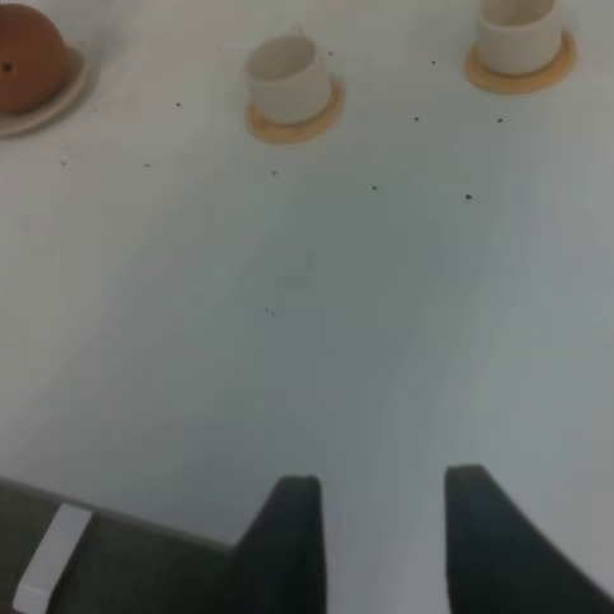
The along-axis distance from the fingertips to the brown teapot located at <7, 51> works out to 0.366 m.
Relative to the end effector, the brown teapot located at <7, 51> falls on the left.
